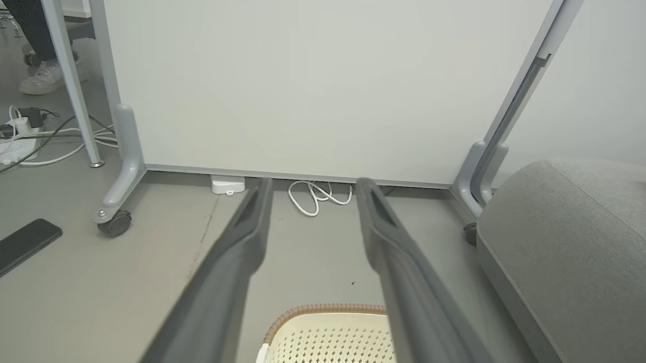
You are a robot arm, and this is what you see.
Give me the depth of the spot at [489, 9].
Close to 59.8 centimeters.

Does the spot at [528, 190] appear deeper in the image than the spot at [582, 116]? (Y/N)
N

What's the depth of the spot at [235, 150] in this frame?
Looks like 74.6 centimeters.

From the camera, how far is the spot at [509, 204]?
The camera is 59.1 centimeters from the spot at [509, 204].

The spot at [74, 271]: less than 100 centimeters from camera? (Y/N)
Y

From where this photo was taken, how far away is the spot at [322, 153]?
Close to 78.1 centimeters.

